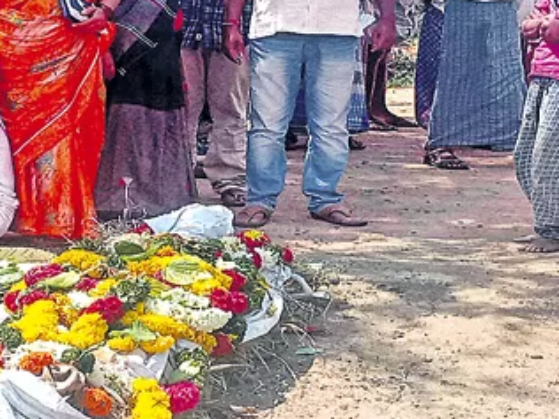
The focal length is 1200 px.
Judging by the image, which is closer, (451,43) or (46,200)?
(46,200)

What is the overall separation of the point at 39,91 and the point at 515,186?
3174 millimetres

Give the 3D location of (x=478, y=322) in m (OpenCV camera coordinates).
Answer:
(0.75, 0.43, 4.57)

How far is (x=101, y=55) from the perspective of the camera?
5.70 m

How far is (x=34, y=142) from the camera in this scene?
5466 millimetres

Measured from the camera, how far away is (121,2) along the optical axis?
596cm

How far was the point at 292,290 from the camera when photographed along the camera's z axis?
473cm

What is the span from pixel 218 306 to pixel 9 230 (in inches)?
78.6

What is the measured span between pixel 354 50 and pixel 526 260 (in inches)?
54.8

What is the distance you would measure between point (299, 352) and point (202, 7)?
115 inches

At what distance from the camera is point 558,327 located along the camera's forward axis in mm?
4519

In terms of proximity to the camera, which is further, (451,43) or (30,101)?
(451,43)

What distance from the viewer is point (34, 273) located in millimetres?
4286

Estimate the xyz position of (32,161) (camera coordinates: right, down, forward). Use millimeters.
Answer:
(-1127, -218, 5484)

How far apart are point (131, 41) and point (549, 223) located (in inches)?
87.8

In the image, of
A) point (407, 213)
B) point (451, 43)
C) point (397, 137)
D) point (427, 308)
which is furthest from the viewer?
point (397, 137)

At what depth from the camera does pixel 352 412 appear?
3.78 meters

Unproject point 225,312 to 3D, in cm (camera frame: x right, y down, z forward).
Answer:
(-18, 33, 394)

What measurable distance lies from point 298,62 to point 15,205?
1.58 metres

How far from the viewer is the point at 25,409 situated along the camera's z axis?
129 inches

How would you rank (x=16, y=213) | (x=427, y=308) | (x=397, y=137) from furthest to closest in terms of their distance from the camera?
1. (x=397, y=137)
2. (x=16, y=213)
3. (x=427, y=308)

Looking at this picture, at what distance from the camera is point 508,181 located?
24.5 ft

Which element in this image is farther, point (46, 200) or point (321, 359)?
point (46, 200)
